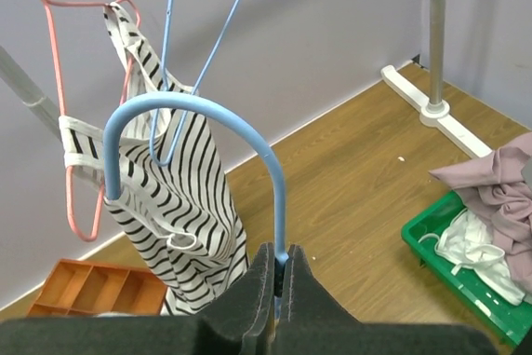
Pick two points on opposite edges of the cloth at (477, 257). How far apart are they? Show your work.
Physical size ≈ 14.9 cm
Endpoints: (447, 227), (521, 301)
Size in pixels = √((521 - 447)² + (301 - 227)²) = 105 px
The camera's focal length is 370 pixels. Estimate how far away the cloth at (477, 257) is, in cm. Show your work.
Depth = focal length × physical size / size in pixels = 370 × 14.9 / 105 = 52.5 cm
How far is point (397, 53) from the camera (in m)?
0.861
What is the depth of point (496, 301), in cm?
52.5
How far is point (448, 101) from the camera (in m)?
0.782
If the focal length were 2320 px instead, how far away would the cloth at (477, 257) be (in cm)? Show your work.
Depth = focal length × physical size / size in pixels = 2320 × 14.9 / 105 = 329.2 cm
